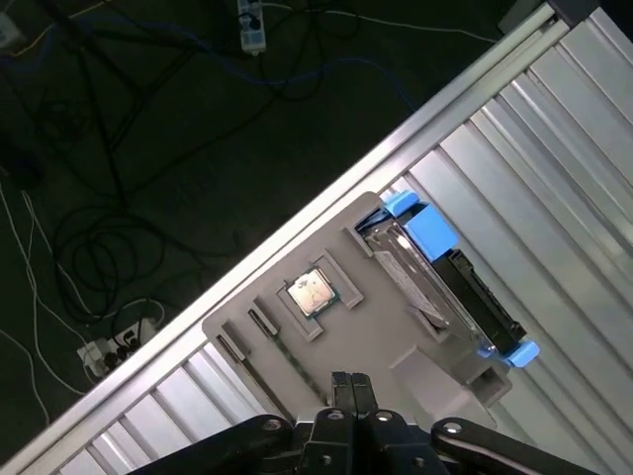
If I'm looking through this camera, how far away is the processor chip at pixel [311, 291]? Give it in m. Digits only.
0.355
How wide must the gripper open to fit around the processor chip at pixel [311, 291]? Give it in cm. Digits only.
3.4
